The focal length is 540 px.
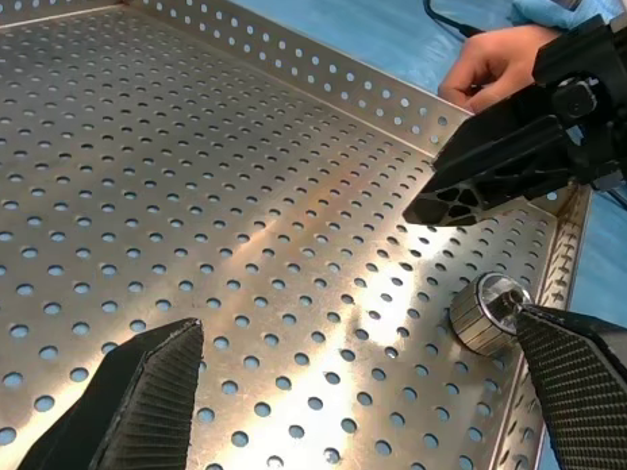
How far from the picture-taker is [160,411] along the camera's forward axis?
80 mm

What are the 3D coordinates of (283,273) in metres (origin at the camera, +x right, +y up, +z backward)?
(-0.014, -0.017, -0.239)

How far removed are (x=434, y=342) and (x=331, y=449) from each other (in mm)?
74

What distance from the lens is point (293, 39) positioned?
1.232 ft

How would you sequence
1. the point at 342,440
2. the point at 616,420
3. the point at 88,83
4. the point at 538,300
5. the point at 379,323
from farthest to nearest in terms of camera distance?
1. the point at 88,83
2. the point at 538,300
3. the point at 379,323
4. the point at 342,440
5. the point at 616,420

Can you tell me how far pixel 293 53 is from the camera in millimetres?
379

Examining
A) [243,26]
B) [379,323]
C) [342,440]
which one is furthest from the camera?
[243,26]

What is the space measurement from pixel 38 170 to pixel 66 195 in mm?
23

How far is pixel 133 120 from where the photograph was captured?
0.988 ft

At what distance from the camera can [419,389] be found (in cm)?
21.0

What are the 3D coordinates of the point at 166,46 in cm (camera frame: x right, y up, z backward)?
(-10.5, 13.6, -38.6)

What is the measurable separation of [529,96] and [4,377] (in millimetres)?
220

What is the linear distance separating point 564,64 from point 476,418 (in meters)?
0.136

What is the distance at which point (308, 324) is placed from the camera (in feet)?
0.723

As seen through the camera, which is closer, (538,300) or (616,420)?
(616,420)

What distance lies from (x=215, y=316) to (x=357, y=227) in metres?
0.099

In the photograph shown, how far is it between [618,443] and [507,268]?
0.227m

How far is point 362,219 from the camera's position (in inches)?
11.27

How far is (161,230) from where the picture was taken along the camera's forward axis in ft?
0.784

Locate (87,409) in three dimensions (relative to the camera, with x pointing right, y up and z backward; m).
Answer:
(-0.030, -0.023, -0.069)

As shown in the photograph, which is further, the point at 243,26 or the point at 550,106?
the point at 243,26

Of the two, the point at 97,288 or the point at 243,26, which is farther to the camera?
the point at 243,26

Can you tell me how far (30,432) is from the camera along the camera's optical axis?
158 millimetres
